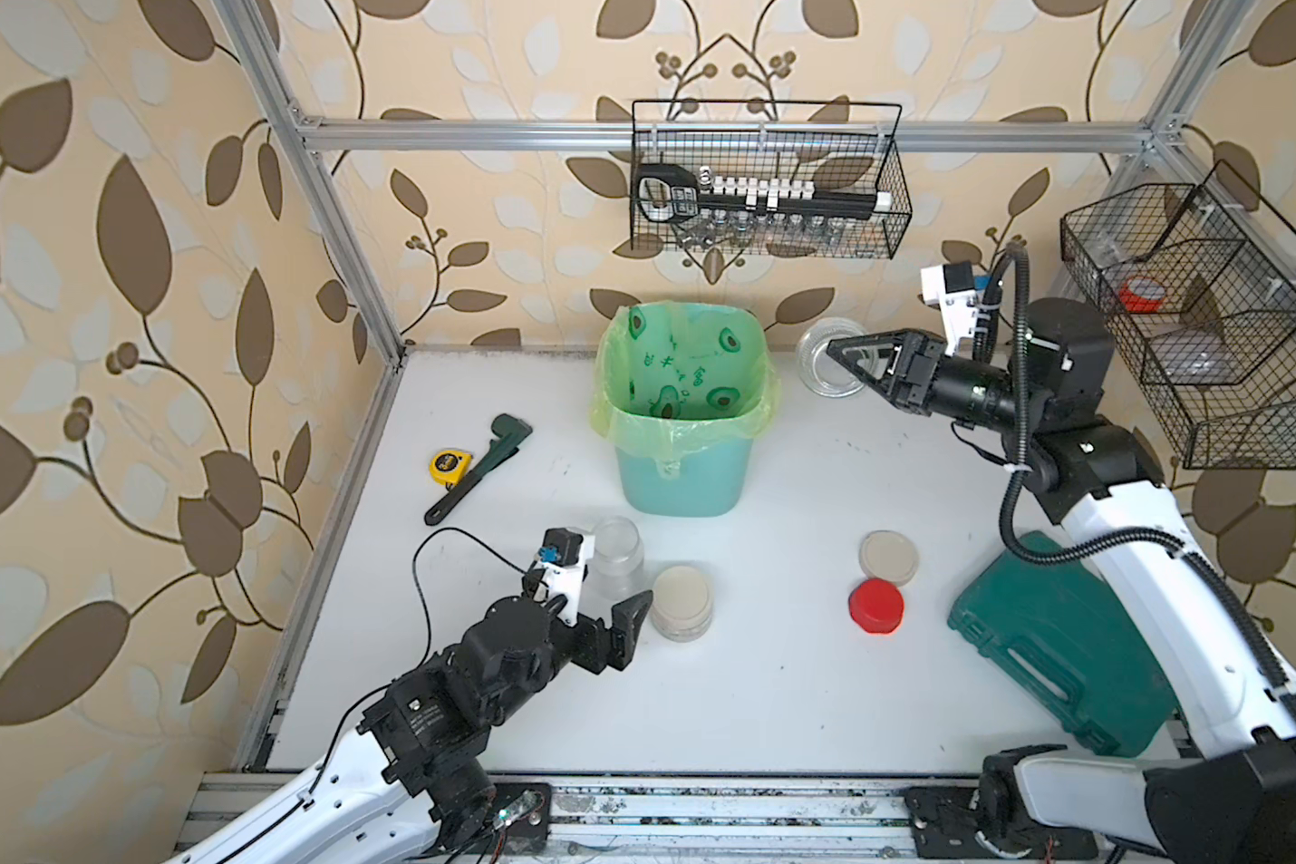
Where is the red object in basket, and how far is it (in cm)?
(1144, 294), 81.7 cm
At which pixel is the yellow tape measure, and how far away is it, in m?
(448, 466), 1.035 m
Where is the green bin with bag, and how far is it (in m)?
(684, 390), 1.043 m
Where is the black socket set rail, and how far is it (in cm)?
(666, 192), 85.4 cm
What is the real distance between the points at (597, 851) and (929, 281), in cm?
69.5
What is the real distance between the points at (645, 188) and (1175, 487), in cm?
82.3
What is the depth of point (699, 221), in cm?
89.6
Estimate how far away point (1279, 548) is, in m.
0.75
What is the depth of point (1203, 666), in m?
0.43
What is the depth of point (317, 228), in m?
1.03
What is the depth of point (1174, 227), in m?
0.86
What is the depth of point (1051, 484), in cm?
52.2
